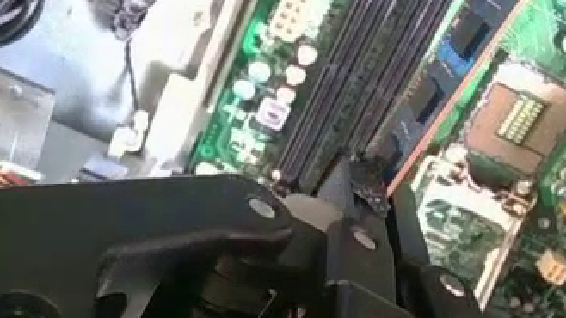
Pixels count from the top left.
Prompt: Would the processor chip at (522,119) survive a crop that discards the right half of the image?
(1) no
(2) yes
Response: 1

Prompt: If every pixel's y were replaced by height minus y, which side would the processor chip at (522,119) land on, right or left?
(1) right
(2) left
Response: 1

